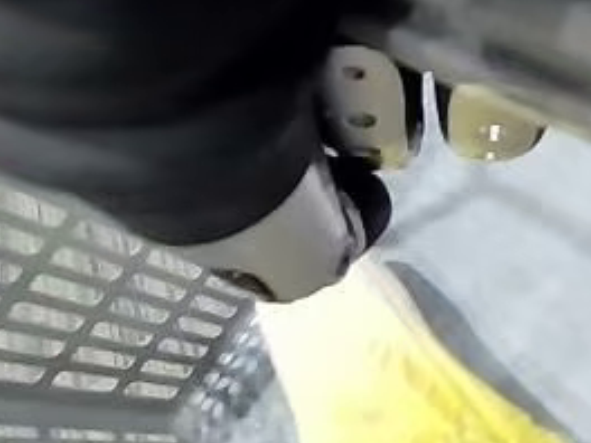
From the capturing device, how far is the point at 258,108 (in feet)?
0.234

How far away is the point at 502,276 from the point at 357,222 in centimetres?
24.6

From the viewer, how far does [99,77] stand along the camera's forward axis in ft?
0.198

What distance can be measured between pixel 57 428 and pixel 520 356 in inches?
8.88

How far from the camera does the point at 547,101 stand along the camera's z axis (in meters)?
0.061

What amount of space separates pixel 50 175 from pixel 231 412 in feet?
1.086

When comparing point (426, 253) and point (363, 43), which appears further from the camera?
point (426, 253)

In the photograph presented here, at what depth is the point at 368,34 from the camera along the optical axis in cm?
7.2

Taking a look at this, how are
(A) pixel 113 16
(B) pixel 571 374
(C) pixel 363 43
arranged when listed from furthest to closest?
1. (B) pixel 571 374
2. (C) pixel 363 43
3. (A) pixel 113 16

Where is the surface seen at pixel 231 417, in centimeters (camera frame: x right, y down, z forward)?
(-3.4, 10.7, 38.7)

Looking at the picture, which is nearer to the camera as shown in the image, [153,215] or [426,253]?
[153,215]

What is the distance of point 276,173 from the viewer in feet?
0.276

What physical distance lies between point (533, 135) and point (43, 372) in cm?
30.3

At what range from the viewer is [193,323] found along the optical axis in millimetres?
386

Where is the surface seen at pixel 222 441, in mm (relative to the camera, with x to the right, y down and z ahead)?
(-38, 119, 380)

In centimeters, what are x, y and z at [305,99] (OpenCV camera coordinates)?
(0.1, -1.4, 7.9)

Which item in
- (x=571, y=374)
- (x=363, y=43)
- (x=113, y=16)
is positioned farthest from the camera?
(x=571, y=374)

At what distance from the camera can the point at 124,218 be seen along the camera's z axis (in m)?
0.085

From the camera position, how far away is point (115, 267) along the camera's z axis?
0.345m

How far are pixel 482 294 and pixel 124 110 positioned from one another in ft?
1.023

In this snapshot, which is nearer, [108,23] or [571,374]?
[108,23]

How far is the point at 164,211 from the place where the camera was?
0.081 m

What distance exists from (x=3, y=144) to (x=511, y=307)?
12.12 inches
